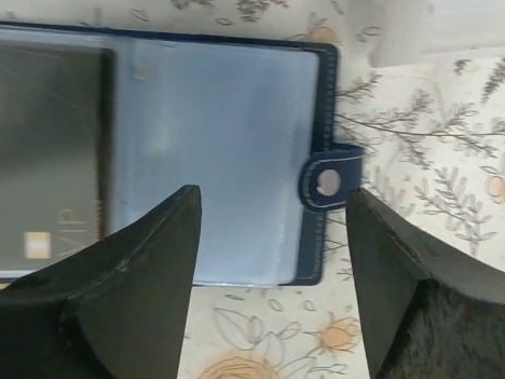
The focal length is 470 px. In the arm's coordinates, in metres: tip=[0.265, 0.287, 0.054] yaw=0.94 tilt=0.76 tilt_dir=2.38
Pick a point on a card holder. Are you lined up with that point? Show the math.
Card holder: pixel (81, 119)
Spot straight below the gripper: (260, 170)
Error right in the image ≈ -0.069 m
Error up in the image ≈ 0.024 m
Image right, in the arm's axes = (cos(yaw), sin(yaw)) = (cos(0.94), sin(0.94)) = (0.590, 0.808)
Image up, in the arm's axes = (-sin(yaw), cos(yaw)) = (-0.808, 0.590)
Move = error right · image right + error up · image up = -0.069 · (0.590, 0.808) + 0.024 · (-0.808, 0.590) = (-0.060, -0.042) m
Target = tip + move = (0.265, 0.287) + (-0.060, -0.042) = (0.205, 0.245) m
Length of the move = √((-0.060)² + (-0.042)²) = 0.073 m
Lined up (within 0.02 m)? 0.073 ≥ 0.02, so no
